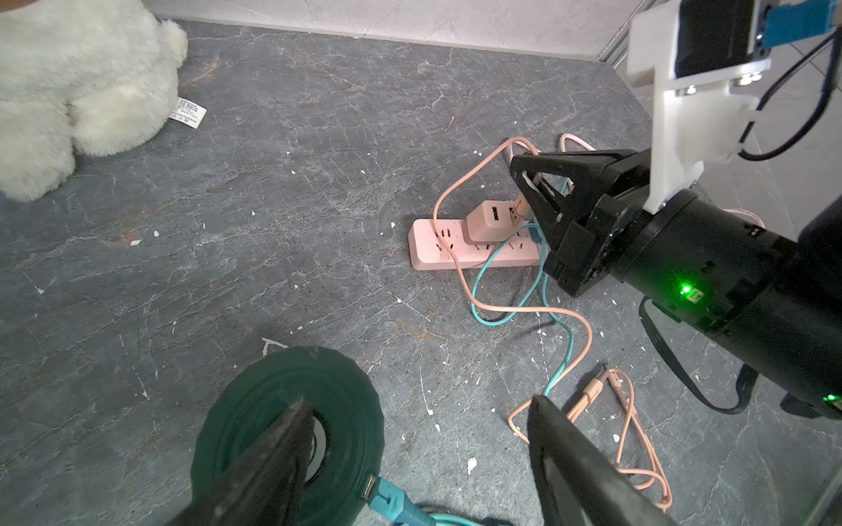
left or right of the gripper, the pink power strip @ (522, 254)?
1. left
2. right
2. right
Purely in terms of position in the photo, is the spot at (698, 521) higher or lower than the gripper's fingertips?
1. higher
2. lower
2. lower
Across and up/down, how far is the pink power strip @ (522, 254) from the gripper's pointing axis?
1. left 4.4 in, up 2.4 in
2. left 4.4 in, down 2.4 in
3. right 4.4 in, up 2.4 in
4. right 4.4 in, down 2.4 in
4. right 4.4 in, down 2.4 in
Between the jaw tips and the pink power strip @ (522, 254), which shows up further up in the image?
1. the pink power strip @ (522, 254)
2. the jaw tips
1. the pink power strip @ (522, 254)
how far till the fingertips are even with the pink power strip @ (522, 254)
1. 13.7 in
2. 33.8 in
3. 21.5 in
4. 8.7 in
4. 8.7 in
